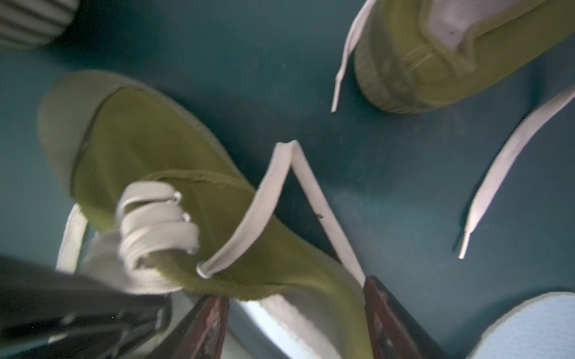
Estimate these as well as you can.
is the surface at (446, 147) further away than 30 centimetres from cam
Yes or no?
No.
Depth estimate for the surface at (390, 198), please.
Roughly 16.6 centimetres.
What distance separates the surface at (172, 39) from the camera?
Roughly 15.7 centimetres.
